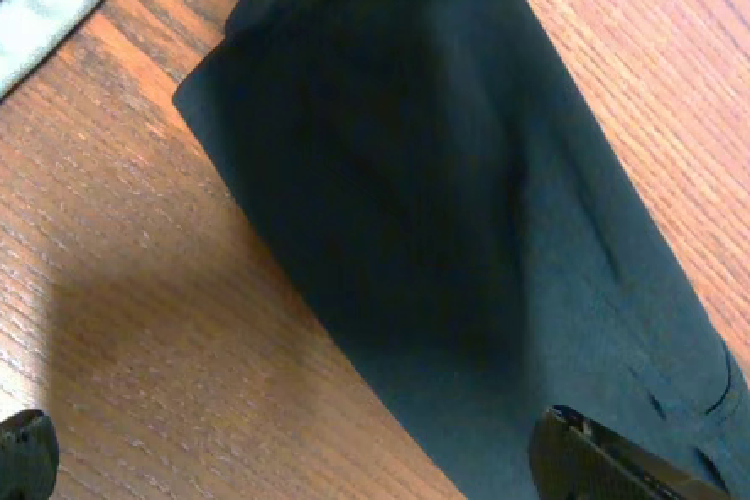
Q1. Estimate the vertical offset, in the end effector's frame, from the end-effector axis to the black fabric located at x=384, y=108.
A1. Up 3.4 centimeters.

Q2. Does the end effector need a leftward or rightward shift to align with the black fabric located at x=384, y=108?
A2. Right.

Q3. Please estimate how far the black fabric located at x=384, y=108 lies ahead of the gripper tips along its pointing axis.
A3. 10.4 centimeters.

